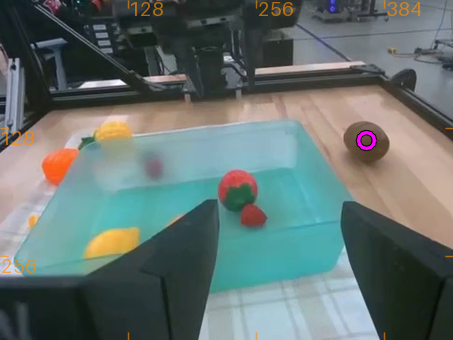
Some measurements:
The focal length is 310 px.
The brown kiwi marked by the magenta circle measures 5.2 centimetres across.
